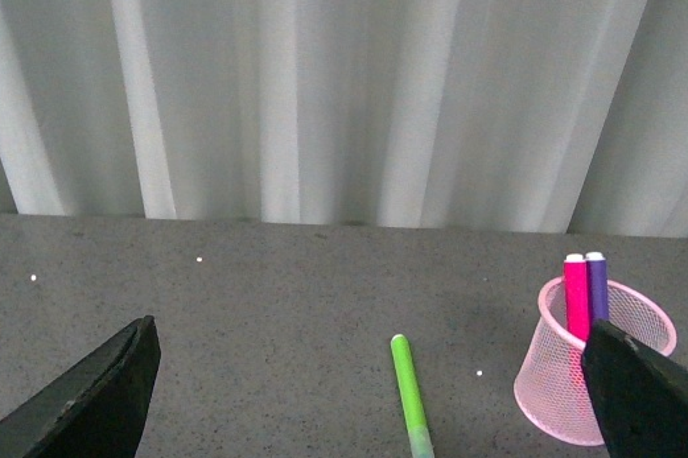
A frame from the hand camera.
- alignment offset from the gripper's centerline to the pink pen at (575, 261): Right by 16.6 cm, down by 12.8 cm.
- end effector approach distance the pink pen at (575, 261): 21.9 cm.
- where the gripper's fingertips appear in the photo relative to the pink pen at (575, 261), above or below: Below.
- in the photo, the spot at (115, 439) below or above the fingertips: Below.
